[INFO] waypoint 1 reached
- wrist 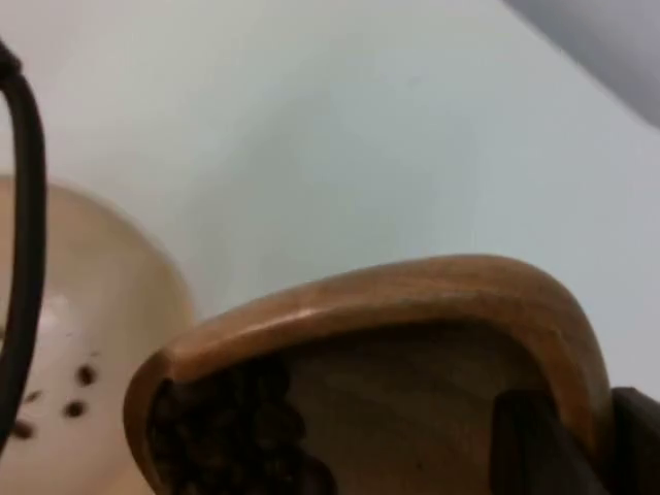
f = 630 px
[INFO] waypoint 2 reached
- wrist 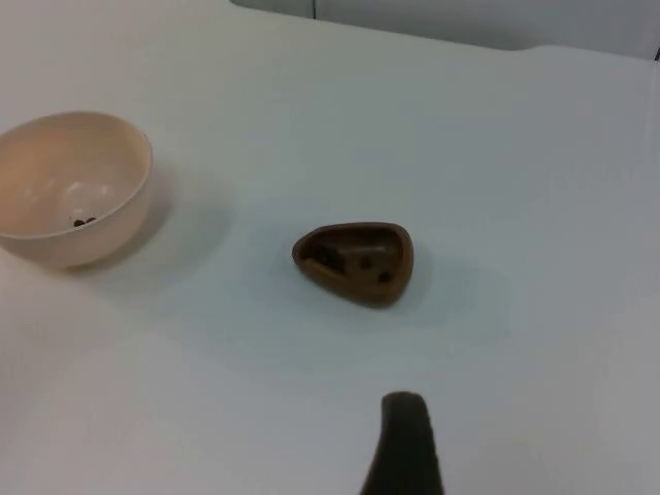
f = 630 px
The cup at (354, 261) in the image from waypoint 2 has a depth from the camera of 48.7 centimeters.
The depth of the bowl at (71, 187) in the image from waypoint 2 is 55.7 centimeters.
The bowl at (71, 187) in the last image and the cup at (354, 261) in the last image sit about 26.4 centimeters from each other.
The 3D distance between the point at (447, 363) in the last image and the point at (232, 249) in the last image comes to 19.9 centimeters.
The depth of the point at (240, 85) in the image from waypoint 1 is 39.8 centimeters.
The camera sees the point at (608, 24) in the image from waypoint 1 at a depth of 46.9 centimeters.
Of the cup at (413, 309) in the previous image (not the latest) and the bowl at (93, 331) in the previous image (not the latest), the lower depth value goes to the cup.
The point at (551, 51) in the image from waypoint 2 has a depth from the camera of 69.7 centimeters.
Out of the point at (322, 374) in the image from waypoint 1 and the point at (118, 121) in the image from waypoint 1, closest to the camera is the point at (322, 374) in the image from waypoint 1.
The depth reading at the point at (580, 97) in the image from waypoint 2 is 64.0 centimeters.
